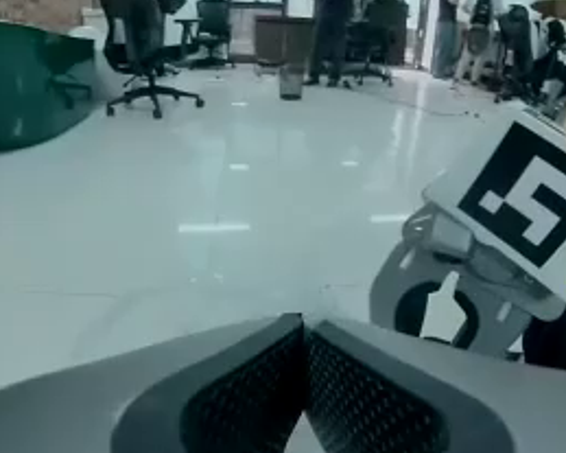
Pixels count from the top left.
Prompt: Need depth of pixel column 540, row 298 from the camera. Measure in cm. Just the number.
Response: 16.2

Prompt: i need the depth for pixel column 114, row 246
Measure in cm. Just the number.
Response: 90.6

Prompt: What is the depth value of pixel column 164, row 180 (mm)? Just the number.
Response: 1278

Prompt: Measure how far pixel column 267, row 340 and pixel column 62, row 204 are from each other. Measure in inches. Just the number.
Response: 49.6

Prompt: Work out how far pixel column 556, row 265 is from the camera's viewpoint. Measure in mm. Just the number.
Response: 136

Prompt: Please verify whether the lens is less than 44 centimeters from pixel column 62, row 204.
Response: No

